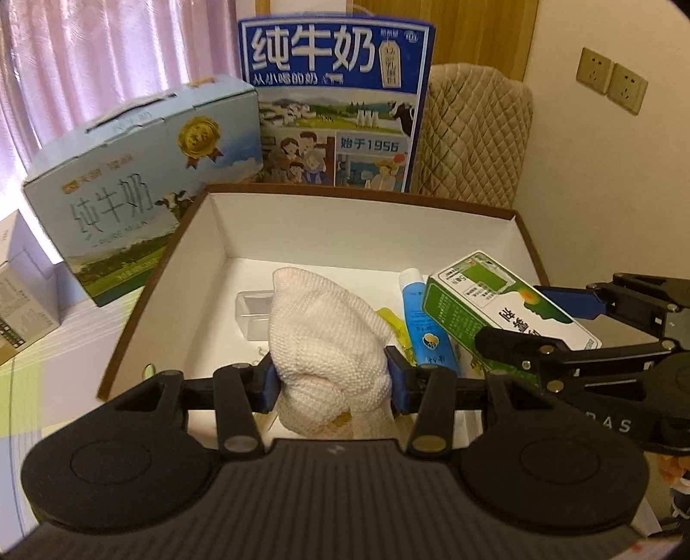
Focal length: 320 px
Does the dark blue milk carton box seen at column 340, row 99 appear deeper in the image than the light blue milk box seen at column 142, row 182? yes
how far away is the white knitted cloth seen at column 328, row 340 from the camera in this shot 0.125 m
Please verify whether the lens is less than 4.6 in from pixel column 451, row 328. no
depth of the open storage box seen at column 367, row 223 0.340 m
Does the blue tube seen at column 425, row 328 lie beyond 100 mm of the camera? yes
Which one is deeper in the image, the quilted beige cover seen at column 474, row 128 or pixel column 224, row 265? the quilted beige cover seen at column 474, row 128
